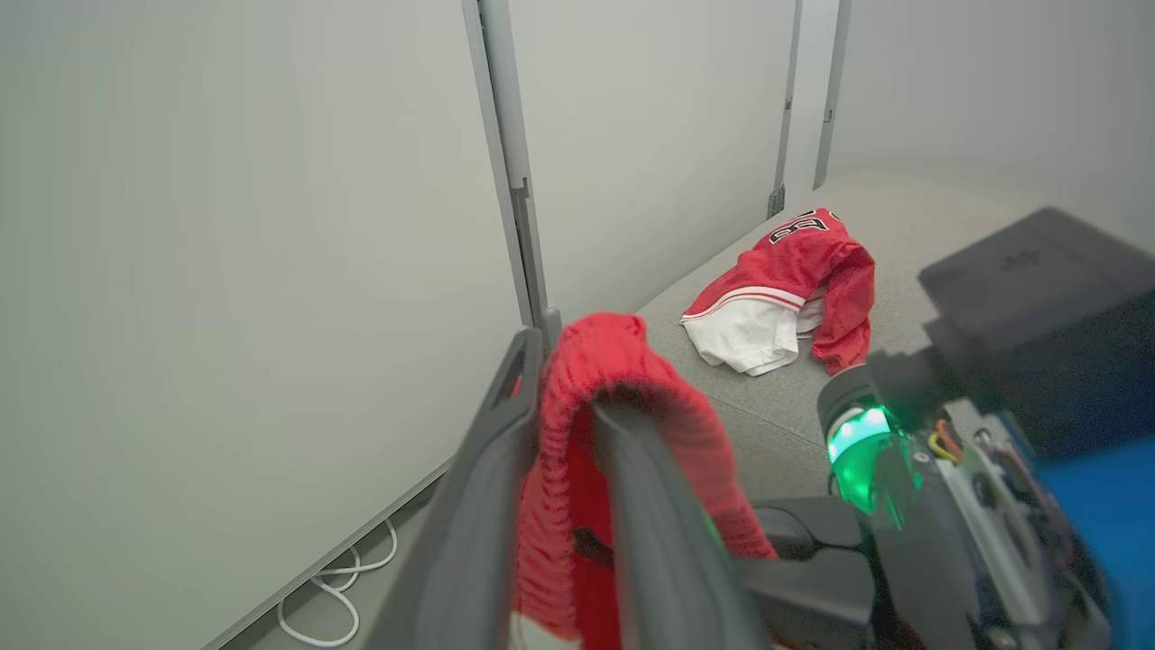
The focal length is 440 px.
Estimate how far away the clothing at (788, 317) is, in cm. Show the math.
Physical span ≈ 17.8 cm
Edge pixels: (728, 364), (870, 255)
Apparent span = √((870 − 728)² + (364 − 255)²) = 179 px
Distance from the camera = focal length × physical span / apparent span = 440 × 17.8 / 179 = 43.8 cm
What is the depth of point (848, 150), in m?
1.333
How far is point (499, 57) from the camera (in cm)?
63.2
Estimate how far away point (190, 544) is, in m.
0.503
